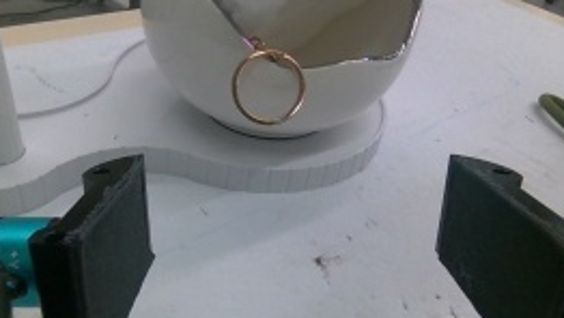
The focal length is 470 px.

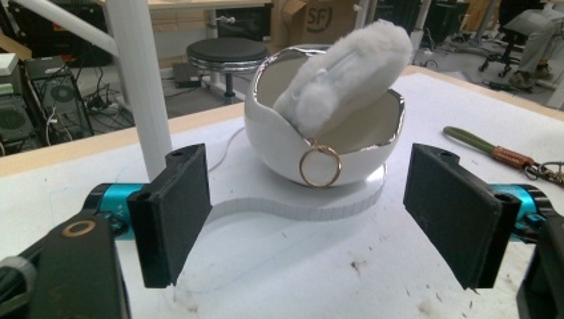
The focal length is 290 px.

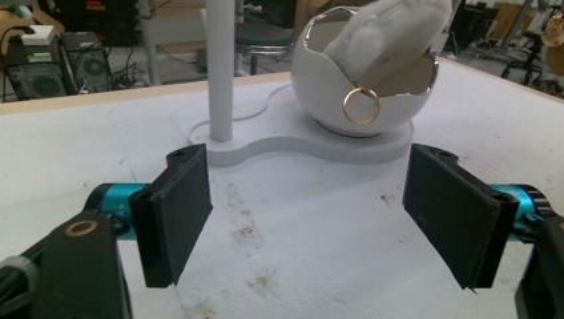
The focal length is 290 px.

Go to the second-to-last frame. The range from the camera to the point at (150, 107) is 18.0cm.
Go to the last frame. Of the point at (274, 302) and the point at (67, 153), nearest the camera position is the point at (274, 302).
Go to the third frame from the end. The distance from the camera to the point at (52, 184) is 20.4cm.
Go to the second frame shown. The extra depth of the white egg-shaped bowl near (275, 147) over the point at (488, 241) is 15.2cm.
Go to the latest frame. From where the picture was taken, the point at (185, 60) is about 226.8cm away.
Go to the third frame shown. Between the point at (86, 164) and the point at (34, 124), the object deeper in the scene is the point at (34, 124).
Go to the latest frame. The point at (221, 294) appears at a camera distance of 16.0cm.
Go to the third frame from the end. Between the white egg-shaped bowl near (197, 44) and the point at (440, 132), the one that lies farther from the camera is the point at (440, 132).
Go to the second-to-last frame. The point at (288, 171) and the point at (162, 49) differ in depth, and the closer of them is the point at (288, 171).
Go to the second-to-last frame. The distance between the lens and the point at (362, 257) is 22.1cm.
